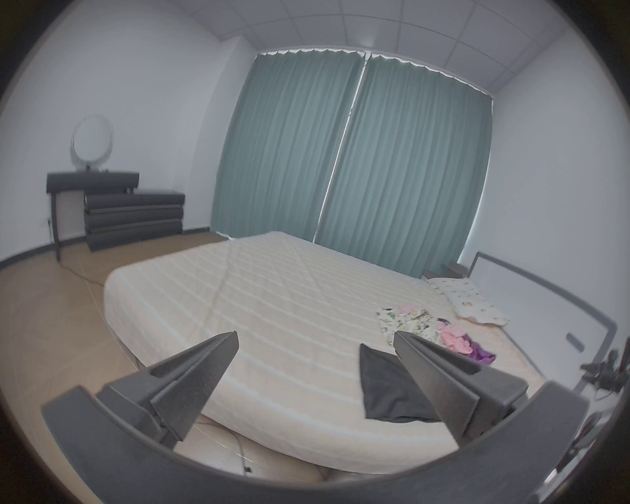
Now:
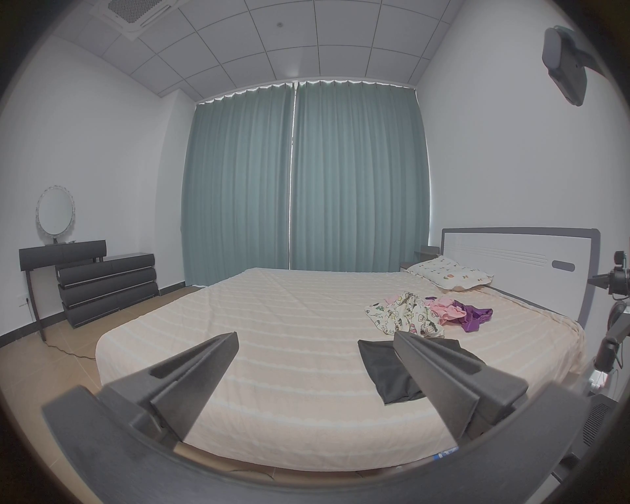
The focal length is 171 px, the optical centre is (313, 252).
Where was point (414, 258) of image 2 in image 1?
[439, 270]
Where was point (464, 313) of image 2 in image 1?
[469, 350]
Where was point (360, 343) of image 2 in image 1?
[362, 347]
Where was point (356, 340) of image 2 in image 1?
[359, 342]
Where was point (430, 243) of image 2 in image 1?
[460, 261]
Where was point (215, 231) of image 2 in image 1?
[249, 185]
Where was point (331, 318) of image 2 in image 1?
[341, 309]
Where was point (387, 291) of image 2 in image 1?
[402, 297]
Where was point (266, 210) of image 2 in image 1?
[306, 177]
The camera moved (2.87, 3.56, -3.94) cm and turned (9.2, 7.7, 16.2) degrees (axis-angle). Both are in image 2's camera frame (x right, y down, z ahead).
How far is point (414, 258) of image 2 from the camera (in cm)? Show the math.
In image 1: (439, 270)
Lens distortion: too large to triangulate
Depth by eye ≈ 189.9 cm
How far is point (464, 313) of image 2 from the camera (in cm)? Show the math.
In image 1: (469, 350)
Lens distortion: too large to triangulate
Depth by eye ≈ 53.8 cm
